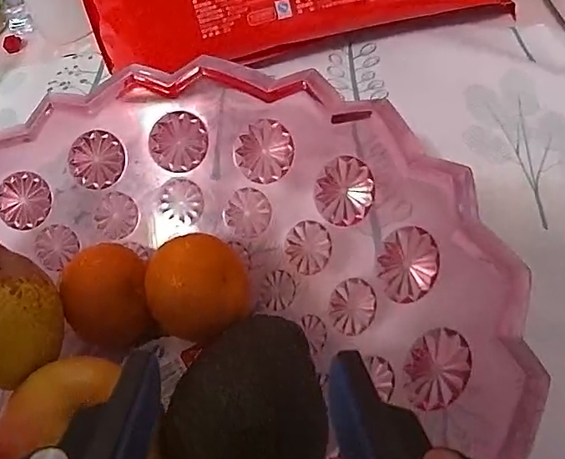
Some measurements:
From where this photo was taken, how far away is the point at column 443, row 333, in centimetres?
17.3 centimetres.
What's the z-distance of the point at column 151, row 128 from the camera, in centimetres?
24.3 centimetres.
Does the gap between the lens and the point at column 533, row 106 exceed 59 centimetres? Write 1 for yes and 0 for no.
0
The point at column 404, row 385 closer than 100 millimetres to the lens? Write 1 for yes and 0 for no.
0
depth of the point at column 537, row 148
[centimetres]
27.3 centimetres.
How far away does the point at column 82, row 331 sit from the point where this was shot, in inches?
8.0 inches.
